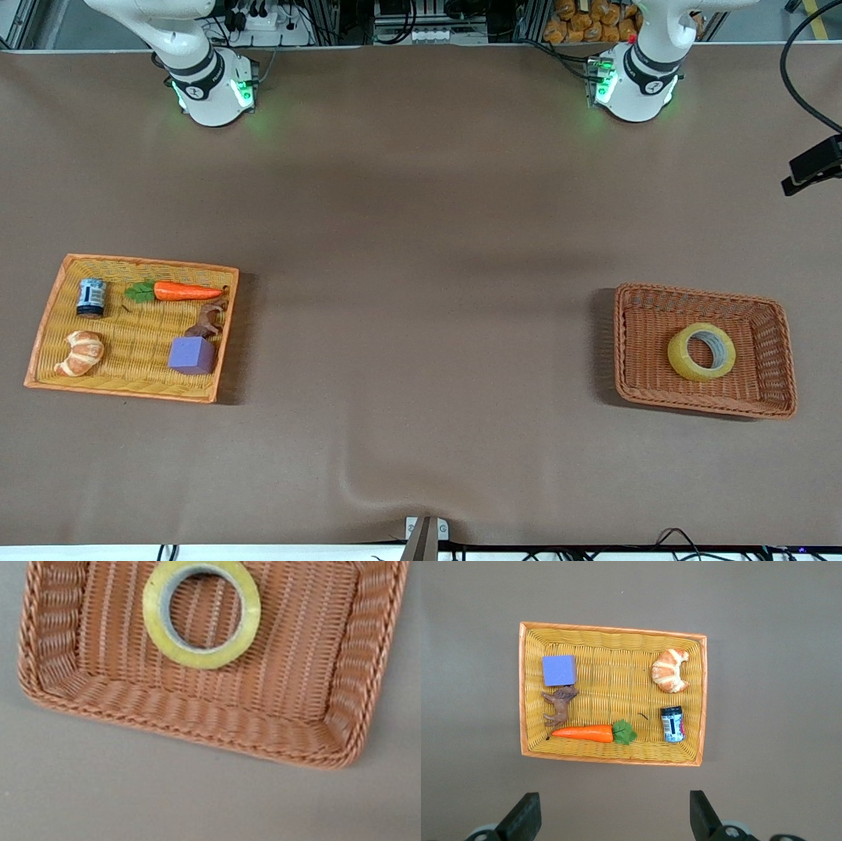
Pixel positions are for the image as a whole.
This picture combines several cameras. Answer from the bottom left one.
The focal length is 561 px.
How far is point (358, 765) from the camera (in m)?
0.628
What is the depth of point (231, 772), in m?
0.624
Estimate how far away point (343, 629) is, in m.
0.593
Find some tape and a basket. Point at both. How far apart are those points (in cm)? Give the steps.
Tape: pixel (157, 607), depth ≈ 54.1 cm
Basket: pixel (216, 727), depth ≈ 57.2 cm
Offset across the image ≈ 12.6 cm
Depth offset = 57.2 - 54.1 = 3.1 cm
Total distance = sqrt(offset across the image^2 + depth offset^2) = sqrt(12.6^2 + 3.1^2) = 13.0 cm
